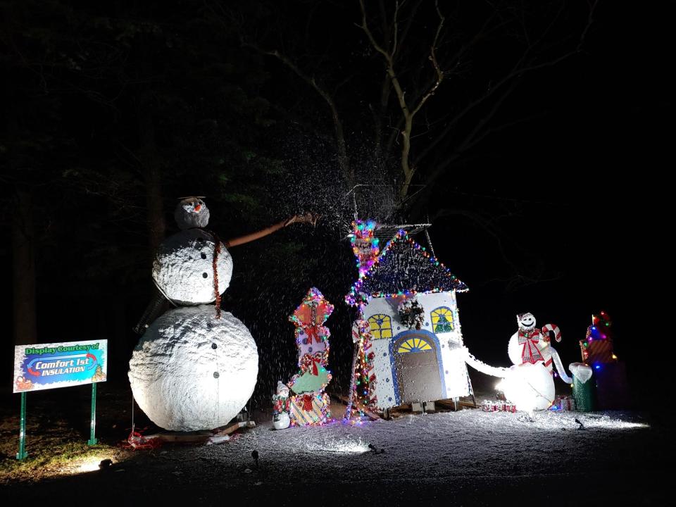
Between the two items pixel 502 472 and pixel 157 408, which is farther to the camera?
pixel 157 408

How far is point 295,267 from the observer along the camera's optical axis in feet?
35.5

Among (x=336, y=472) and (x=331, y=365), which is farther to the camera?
(x=331, y=365)

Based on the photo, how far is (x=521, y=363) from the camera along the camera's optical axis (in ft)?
25.0

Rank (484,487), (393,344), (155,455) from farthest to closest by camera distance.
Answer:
1. (393,344)
2. (155,455)
3. (484,487)

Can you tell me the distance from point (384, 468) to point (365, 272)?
332 cm

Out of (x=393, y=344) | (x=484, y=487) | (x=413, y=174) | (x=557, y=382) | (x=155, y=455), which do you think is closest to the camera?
(x=484, y=487)

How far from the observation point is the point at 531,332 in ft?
25.2

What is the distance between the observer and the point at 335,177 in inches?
507

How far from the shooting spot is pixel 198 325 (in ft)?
20.9

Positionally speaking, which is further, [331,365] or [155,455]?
[331,365]

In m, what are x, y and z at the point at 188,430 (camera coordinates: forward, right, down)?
(6.34, -1.87, 2.21)

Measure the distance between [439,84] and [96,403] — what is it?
33.4 feet

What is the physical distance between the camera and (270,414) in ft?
27.8

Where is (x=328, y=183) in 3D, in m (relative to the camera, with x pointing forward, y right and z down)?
(12.74, -0.24, -1.76)

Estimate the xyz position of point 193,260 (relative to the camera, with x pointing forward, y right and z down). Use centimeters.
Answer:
(649, -184, 9)

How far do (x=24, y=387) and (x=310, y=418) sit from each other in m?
3.63

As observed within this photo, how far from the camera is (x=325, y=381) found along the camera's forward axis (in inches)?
289

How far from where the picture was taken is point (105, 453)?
6.29 metres

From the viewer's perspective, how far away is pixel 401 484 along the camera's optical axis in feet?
15.5

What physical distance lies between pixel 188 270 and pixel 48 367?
1987mm

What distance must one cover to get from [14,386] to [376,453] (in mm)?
4273

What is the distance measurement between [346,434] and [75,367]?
3535mm
